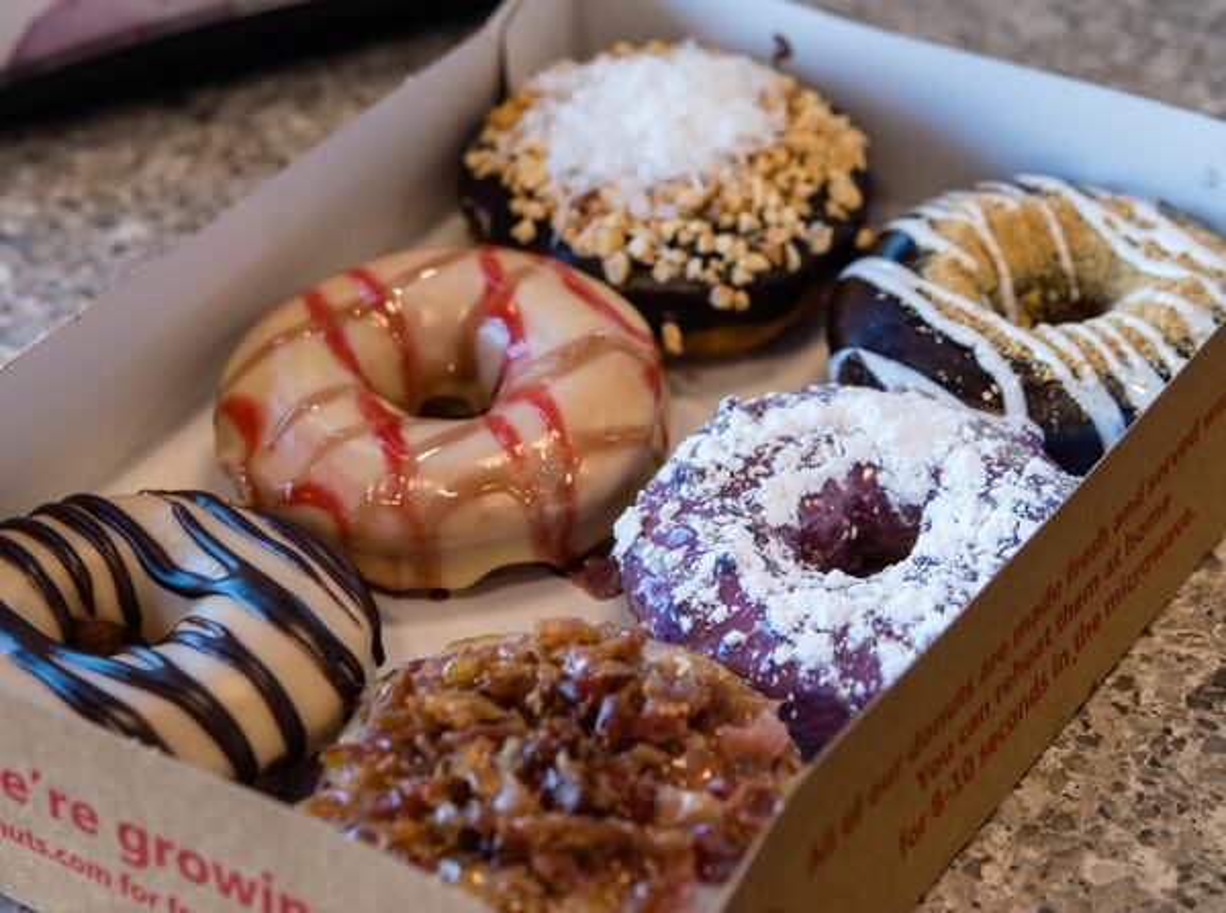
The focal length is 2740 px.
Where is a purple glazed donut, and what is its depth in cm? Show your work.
Position in the image: (828, 538)
Opposite edges: (632, 607), (1053, 464)
Size in the image = √((1053 − 632)² + (607 − 464)²) = 445 px
Real size ≈ 8.5 cm
Depth = focal length × real size / size in the image = 2740 × 8.5 / 445 = 52.3 cm
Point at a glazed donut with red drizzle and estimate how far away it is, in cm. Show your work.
Position in the image: (446, 415)
Opposite edges: (217, 423), (663, 403)
Size in the image = √((663 − 217)² + (423 − 403)²) = 446 px
Real size ≈ 9.1 cm
Depth = focal length × real size / size in the image = 2740 × 9.1 / 446 = 55.9 cm
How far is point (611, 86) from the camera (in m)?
0.627
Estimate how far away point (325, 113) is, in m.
0.698
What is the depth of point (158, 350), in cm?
57.2
